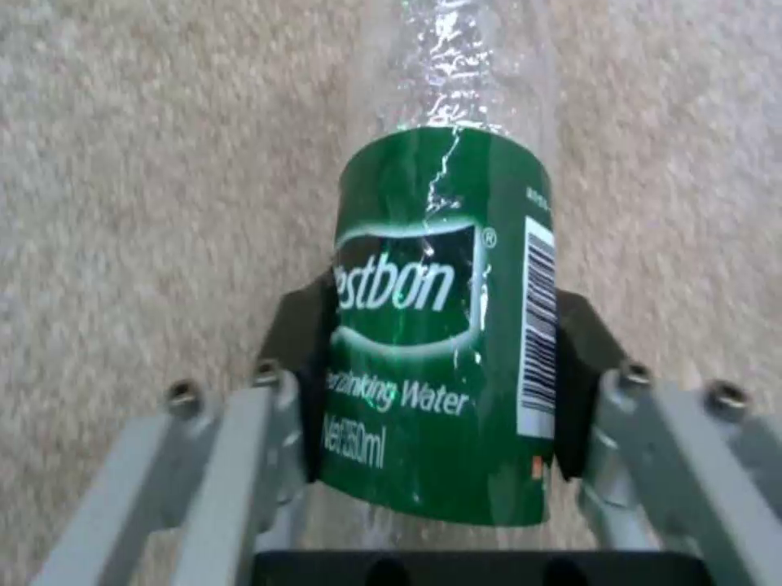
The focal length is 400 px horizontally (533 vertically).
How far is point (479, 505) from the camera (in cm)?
8.0
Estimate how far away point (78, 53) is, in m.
0.120
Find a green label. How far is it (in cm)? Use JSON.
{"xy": [438, 430], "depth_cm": 8.1}
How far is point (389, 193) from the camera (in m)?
0.093
